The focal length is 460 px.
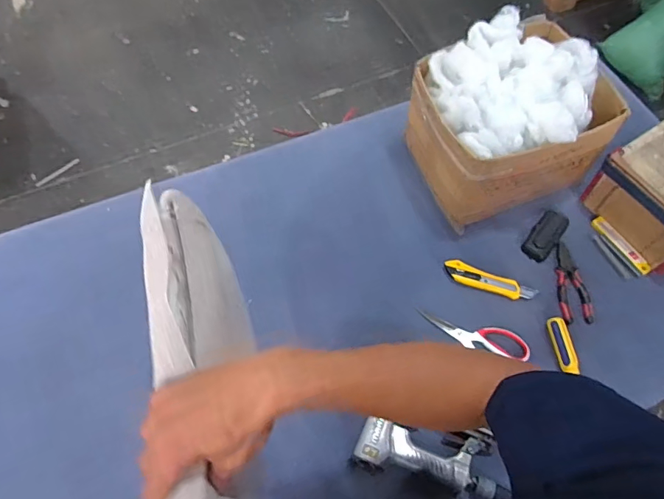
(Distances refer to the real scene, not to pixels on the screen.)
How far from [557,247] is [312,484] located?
0.598 metres

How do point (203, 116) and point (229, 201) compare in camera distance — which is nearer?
point (229, 201)

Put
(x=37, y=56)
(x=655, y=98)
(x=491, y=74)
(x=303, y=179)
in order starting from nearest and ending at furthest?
(x=491, y=74) < (x=303, y=179) < (x=655, y=98) < (x=37, y=56)

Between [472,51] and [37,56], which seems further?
[37,56]

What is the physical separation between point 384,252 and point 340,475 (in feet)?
1.251

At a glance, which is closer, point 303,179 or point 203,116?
point 303,179

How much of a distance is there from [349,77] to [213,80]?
620mm

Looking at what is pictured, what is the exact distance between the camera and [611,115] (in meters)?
0.754

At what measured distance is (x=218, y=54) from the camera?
2.264 m

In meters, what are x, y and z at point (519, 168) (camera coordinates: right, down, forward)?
(0.309, -0.132, 0.729)

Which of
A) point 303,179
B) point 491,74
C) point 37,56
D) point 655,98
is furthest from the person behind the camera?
point 37,56

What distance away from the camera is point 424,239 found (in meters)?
0.835

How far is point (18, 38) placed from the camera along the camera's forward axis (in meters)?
2.357

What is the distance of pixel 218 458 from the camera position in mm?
346

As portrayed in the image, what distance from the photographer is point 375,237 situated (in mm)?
844

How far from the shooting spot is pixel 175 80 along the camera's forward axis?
2183 mm

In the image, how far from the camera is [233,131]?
2.018 m

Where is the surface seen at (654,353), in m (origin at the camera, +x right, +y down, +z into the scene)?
(0.577, 0.185, 0.750)

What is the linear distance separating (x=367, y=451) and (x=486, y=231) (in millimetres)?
442

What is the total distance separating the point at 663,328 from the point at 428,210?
47.2 centimetres

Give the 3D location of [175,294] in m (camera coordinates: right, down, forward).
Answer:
(-0.148, 0.044, 0.450)

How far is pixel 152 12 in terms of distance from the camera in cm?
241.9

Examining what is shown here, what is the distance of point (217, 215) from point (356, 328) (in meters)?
0.359
